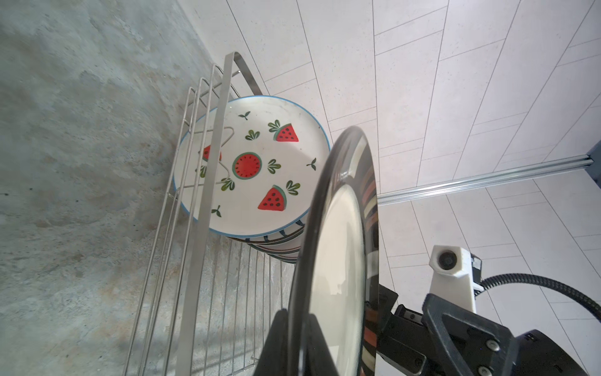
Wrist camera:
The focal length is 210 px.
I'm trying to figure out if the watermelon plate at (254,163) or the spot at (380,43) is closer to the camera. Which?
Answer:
The closer one is the watermelon plate at (254,163).
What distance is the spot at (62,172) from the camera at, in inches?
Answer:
Roughly 7.1 inches.
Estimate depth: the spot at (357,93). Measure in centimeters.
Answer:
That's 53.1 centimeters.
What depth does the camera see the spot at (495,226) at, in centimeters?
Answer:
It's about 69.5 centimeters away.
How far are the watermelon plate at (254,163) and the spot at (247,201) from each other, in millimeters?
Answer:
The distance is about 53 millimeters.
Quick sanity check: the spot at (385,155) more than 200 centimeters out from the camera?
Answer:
No
